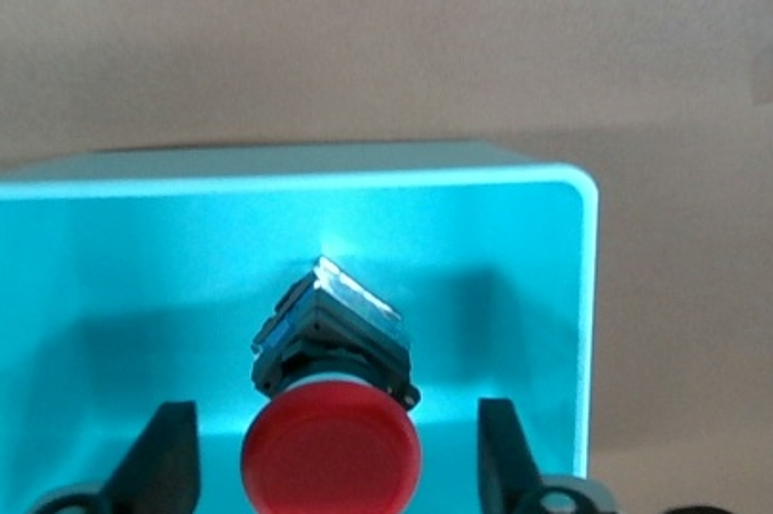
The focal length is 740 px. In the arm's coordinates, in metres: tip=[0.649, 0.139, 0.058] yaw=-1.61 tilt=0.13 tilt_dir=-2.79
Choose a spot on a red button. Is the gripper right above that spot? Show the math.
Red button: at (330, 463)
Where the gripper would land: (338, 435)
Error right in the image ≈ -0.002 m
Error up in the image ≈ 0.005 m (measured in the arm's xy plane; from this camera angle, the point appears below the landing spot)
Image right, in the arm's axes = (cos(yaw), sin(yaw)) = (cos(-1.61), sin(-1.61)) = (-0.039, -0.999)
Image up, in the arm's axes = (-sin(yaw), cos(yaw)) = (0.999, -0.039)
Move = error right × image right + error up × image up = -0.002 × (-0.039, -0.999) + 0.005 × (0.999, -0.039) = (0.005, 0.002) m
Target = tip + move = (0.649, 0.139) + (0.005, 0.002) = (0.654, 0.141) m
Distance to move = √(0.005² + 0.002²) = 0.005 m
Lined up (within 0.02 m)? 0.005 < 0.02, so yes
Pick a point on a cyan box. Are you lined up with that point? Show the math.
Cyan box: at (248, 183)
Where the gripper would land: (338, 435)
Error right in the image ≈ -0.016 m
Error up in the image ≈ 0.059 m
Image right, in the arm's axes = (cos(yaw), sin(yaw)) = (cos(-1.61), sin(-1.61)) = (-0.039, -0.999)
Image up, in the arm's axes = (-sin(yaw), cos(yaw)) = (0.999, -0.039)
Move = error right × image right + error up × image up = -0.016 × (-0.039, -0.999) + 0.059 × (0.999, -0.039) = (0.060, 0.014) m
Target = tip + move = (0.649, 0.139) + (0.060, 0.014) = (0.709, 0.153) m
Distance to move = √(0.060² + 0.014²) = 0.062 m
Lined up (within 0.02 m)? 0.062 ≥ 0.02, so no
